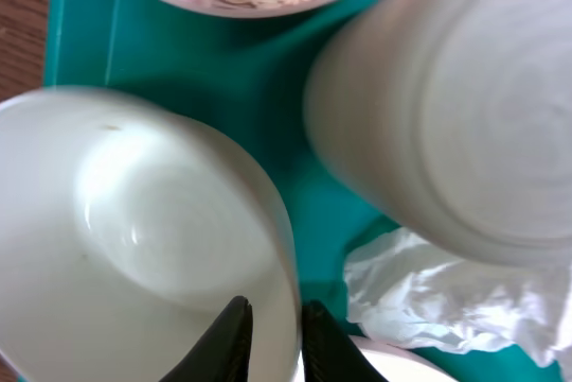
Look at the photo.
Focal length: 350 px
(1) Does the white bowl at (114, 226) appear on the right-hand side relative to the gripper? Write 1 for yes and 0 for no.
Solution: 0
(2) how far forward must the claw go to be level with the white bowl at (114, 226)
Give it in inches. Tell me briefly.
Solution: Approximately 1.6 inches.
(3) For the white bowl at (114, 226), give the up-or-down offset from the gripper's boresight in the wrist image. Give it in inches. Answer in a sentence.
Solution: You need 0.1 inches up.
